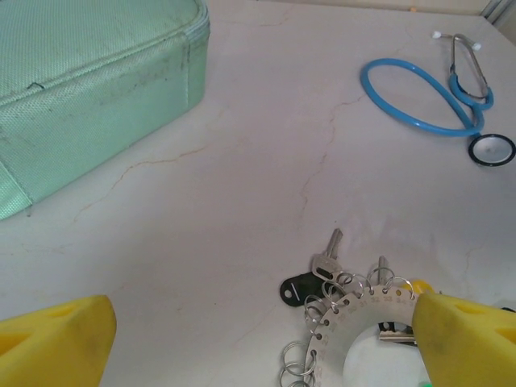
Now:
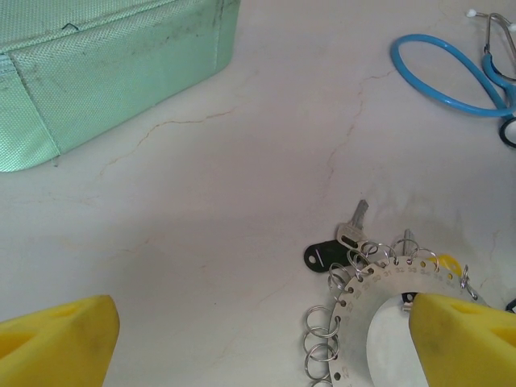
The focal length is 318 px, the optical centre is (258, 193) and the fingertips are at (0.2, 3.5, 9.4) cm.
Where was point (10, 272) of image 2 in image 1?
out of view
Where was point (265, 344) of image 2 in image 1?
[242, 386]
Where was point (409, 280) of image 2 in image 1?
[384, 309]
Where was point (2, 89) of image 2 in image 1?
out of view
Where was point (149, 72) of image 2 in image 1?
[119, 119]
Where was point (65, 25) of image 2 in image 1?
[31, 84]
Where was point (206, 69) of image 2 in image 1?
[179, 108]
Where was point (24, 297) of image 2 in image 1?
out of view
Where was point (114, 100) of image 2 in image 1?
[85, 148]
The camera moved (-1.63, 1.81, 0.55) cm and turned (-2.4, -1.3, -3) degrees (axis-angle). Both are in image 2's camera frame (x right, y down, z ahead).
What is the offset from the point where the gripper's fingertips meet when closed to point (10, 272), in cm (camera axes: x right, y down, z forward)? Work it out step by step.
Same point in image 1: out of view, so can't triangulate
Depth by eye ≈ 19.0 cm
Right of the camera ≈ -15.0 cm
Down from the camera ≈ 4.8 cm
Offset = (right, down, depth) - fingertips = (-15.0, 4.8, 19.0) - (0.2, 3.5, 9.4) = (-15.2, 1.3, 9.6) cm
Between the fingers? no
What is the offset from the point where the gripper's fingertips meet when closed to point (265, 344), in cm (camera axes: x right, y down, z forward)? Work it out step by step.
Same point in image 1: (242, 386)
Lens distortion: small
Corrected for the turn = (242, 386) rotated by (2.4, 1.3, 3) degrees = (240, 367)
Parallax in x = 240 - 265 = -25 px
Pixels from centre = 240 - 258 = -18 px
Depth = (focal length · move right - pixels from centre · move ahead) / parallax = (318 · (-1.63) - (-18) · 0.55) / (-25) = (-518.34 - (-9.9)) / (-25) = -508.44 / (-25) = 20.3 cm
Right of the camera ≈ 0.4 cm
Down from the camera ≈ 9.8 cm
Offset = (right, down, depth) - fingertips = (0.4, 9.8, 20.3) - (0.2, 3.5, 9.4) = (0.2, 6.3, 10.9) cm
Between the fingers? no
